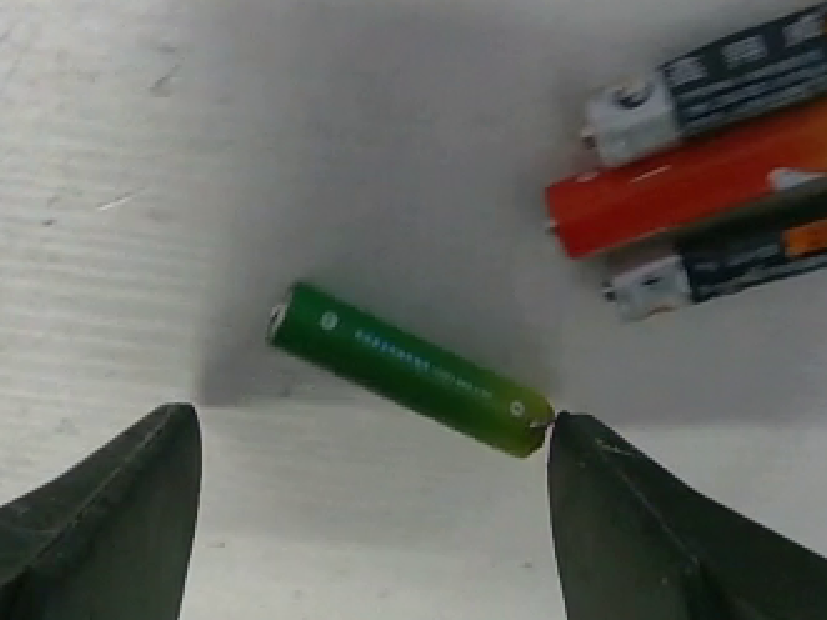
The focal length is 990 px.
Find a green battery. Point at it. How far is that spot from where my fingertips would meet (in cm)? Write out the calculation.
Where the fingertips would meet: at (370, 428), depth ≈ 14.9 cm
Green battery: at (411, 373), depth ≈ 14.2 cm
Forward = object depth - fingertip depth = 14.2 - 14.9 = -0.7 cm
Right of the fingertips ≈ 0.6 cm
Down from the fingertips ≈ -0.9 cm
Distance = √(forward² + right² + down²) = √((-0.7)² + 0.6² + (-0.9)²) = 1.3 cm
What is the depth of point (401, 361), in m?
0.141
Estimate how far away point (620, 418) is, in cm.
15.3
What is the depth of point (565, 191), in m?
0.122
